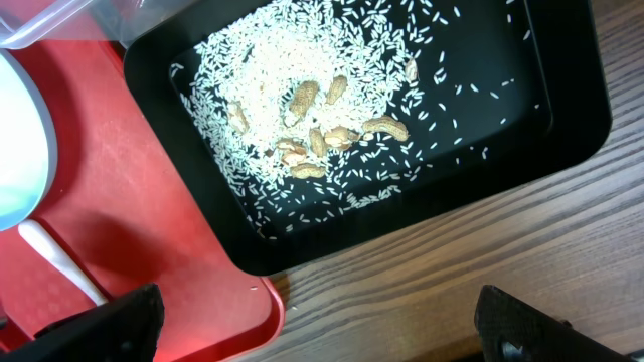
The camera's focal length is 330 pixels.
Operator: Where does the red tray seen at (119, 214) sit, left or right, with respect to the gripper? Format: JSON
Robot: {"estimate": "left"}
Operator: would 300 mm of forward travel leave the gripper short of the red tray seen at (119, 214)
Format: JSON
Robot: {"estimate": false}
